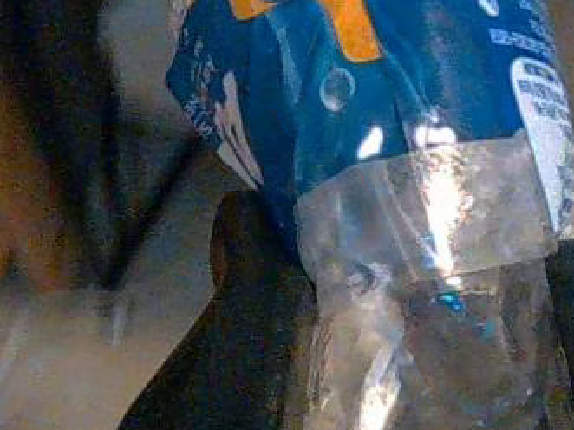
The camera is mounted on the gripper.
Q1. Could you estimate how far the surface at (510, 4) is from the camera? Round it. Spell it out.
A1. eight centimetres

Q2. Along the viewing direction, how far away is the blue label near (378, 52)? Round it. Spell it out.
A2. eight centimetres

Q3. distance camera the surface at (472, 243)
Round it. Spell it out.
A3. eight centimetres

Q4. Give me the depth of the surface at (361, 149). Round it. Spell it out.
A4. eight centimetres

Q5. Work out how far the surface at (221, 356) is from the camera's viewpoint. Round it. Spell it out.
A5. seven centimetres

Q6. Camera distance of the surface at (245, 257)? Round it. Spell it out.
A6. eight centimetres

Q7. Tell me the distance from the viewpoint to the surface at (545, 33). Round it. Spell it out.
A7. nine centimetres

